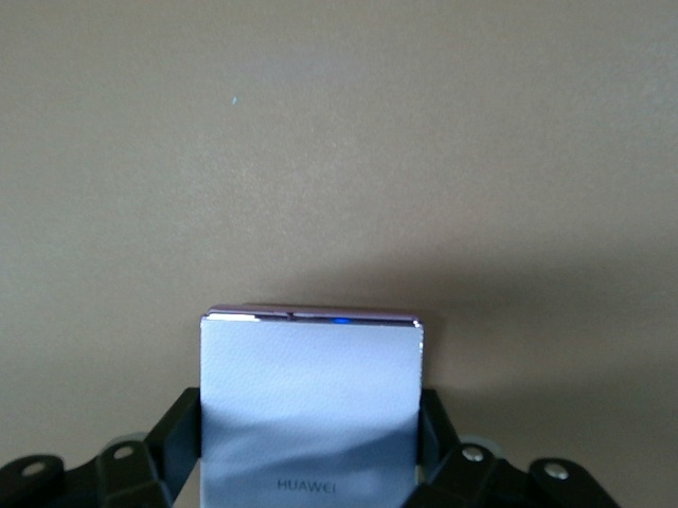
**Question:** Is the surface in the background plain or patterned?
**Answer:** Plain

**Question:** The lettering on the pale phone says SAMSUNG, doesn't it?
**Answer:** Huawei

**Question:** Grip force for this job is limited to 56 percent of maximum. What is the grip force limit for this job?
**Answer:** The grip force limit is 56 percent of maximum.

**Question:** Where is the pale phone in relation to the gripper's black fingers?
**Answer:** The pale phone is between the two black fingers.

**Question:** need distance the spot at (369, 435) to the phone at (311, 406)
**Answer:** 2cm

